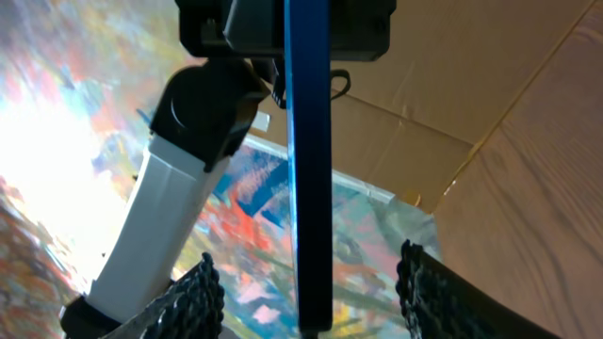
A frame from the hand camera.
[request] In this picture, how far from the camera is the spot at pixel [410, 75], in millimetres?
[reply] 648 millimetres
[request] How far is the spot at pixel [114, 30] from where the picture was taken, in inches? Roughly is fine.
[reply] 33 inches
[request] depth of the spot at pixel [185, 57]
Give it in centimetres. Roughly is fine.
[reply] 81 centimetres
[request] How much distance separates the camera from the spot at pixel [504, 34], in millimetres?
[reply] 565 millimetres
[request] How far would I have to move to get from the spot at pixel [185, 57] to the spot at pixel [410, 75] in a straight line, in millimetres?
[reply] 572 millimetres
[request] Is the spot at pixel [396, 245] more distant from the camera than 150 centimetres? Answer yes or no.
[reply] no
